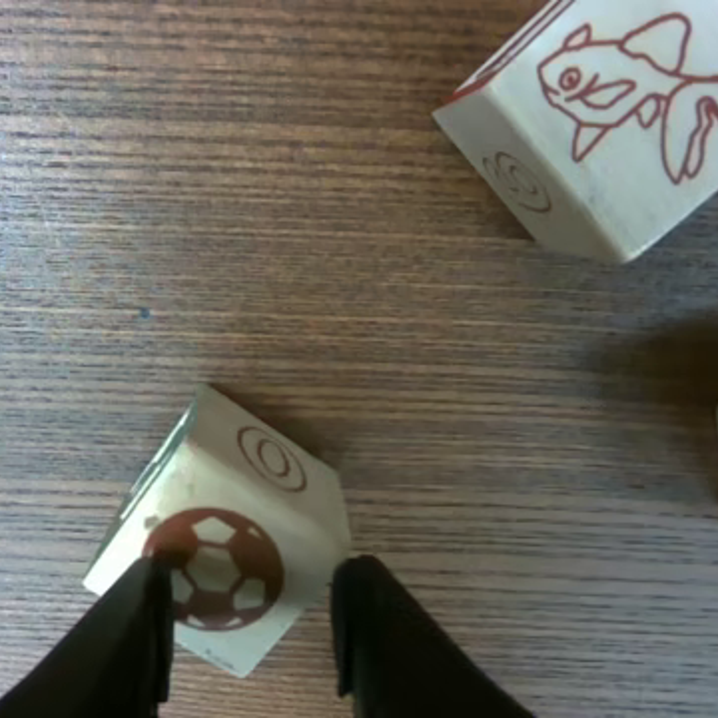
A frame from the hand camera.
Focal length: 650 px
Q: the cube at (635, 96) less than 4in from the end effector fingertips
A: yes
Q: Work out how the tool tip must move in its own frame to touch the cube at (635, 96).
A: 1.8in right, then 2.6in up, then 0.6in forward
